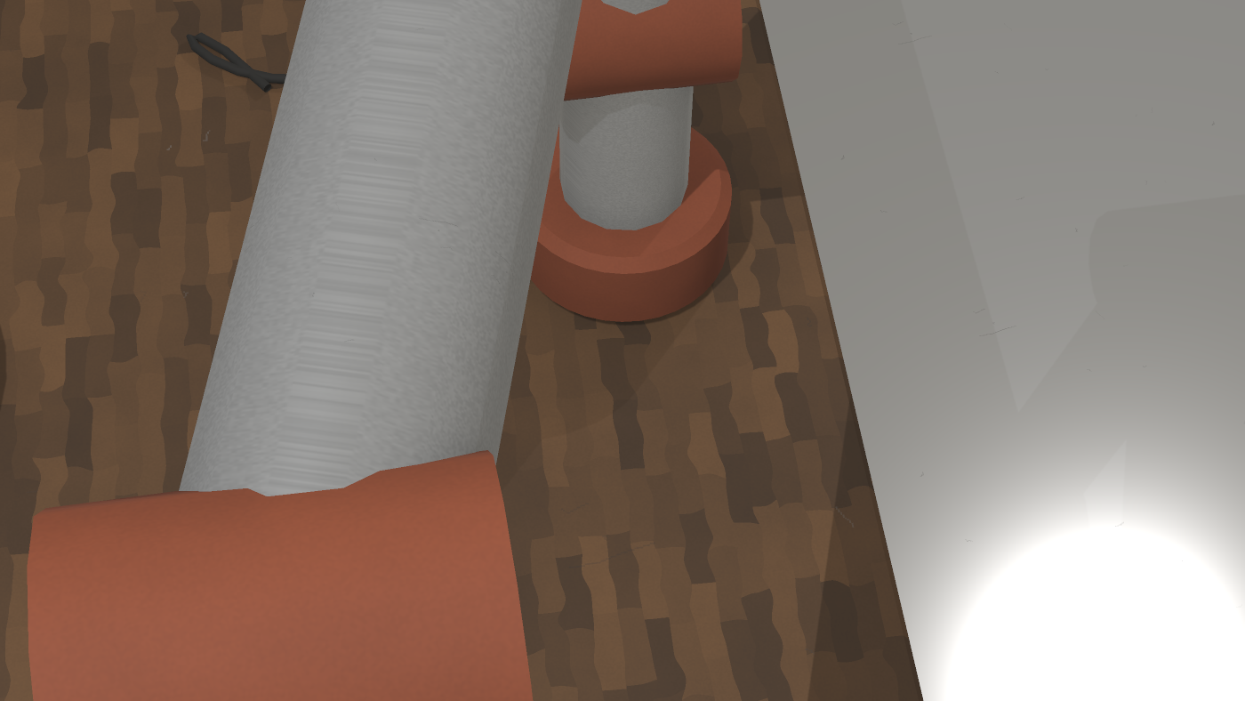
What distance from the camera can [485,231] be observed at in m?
0.347

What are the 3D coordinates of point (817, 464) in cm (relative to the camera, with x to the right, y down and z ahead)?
(6.6, 3.9, 79.1)

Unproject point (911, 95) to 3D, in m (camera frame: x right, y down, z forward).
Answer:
(0.252, -0.222, 2.039)

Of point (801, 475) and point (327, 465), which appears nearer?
point (327, 465)

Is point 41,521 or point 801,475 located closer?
point 41,521

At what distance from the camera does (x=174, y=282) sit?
2.736 feet

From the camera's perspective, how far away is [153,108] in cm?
88.3

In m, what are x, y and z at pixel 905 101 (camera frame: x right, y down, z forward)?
(0.246, -0.216, 2.035)

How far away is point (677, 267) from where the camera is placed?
0.804 metres

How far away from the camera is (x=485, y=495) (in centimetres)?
31.4

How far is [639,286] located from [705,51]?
10.5 centimetres

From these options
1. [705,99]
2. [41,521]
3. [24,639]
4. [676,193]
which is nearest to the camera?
[41,521]

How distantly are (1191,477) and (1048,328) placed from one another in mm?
171

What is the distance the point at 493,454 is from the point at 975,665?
1.405 meters

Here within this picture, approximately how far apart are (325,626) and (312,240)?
0.064 metres

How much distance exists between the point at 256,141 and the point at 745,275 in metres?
0.191

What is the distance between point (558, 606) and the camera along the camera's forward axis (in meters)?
0.757

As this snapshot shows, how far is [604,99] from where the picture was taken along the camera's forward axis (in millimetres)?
754

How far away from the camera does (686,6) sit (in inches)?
28.46

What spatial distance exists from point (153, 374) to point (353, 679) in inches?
20.71

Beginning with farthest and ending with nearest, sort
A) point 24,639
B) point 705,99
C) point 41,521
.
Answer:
point 705,99 → point 24,639 → point 41,521

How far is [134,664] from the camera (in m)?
0.298
